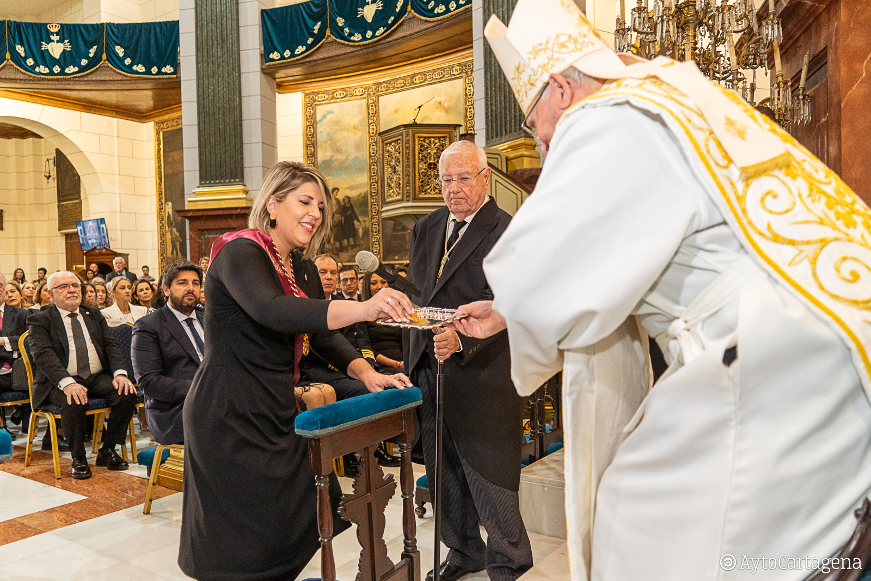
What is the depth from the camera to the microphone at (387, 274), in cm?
197.6
